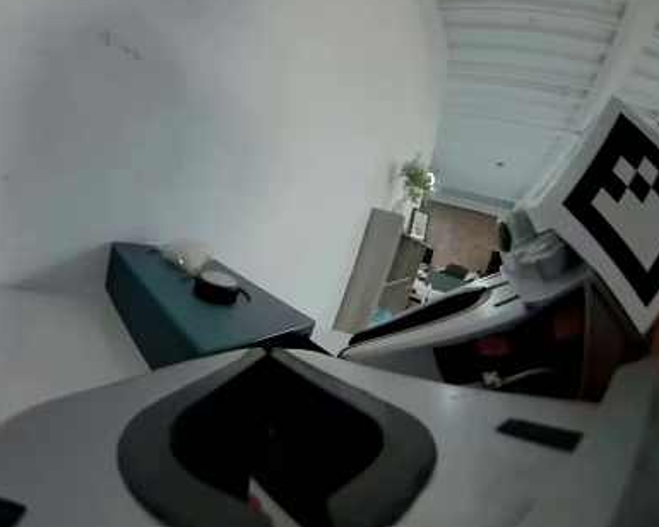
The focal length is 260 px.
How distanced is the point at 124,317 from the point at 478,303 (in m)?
0.31

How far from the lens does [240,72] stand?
1.047ft

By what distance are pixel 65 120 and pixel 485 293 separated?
393 mm

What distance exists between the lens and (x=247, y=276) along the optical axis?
50.9cm

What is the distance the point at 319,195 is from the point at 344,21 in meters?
0.45

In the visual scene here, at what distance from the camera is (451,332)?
11.5 cm

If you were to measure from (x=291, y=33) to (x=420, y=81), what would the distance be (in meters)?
1.00

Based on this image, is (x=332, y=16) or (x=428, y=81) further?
(x=428, y=81)

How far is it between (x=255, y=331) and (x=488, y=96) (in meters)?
2.87

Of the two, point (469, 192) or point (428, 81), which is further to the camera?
point (469, 192)

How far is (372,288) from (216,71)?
85.3 cm

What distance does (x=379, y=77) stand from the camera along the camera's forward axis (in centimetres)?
72.2

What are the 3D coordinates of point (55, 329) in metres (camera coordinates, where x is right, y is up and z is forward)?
(-0.252, -0.076, 0.161)

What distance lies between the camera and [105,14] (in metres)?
0.13

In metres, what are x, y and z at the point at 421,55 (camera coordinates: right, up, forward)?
(0.513, 0.990, 1.047)

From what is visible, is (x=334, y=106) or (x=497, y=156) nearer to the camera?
(x=334, y=106)

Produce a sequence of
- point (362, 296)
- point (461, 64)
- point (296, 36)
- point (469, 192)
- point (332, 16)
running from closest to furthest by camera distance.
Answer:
point (296, 36) < point (332, 16) < point (362, 296) < point (461, 64) < point (469, 192)

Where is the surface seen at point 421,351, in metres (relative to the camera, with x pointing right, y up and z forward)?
(0.045, -0.042, 0.124)

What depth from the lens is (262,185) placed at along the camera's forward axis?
45.7 cm

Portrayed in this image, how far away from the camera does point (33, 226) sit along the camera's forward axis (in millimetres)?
163

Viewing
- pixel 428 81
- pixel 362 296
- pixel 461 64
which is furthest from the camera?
pixel 461 64

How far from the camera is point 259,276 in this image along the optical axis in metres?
0.54

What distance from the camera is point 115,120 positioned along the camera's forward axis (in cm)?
20.1
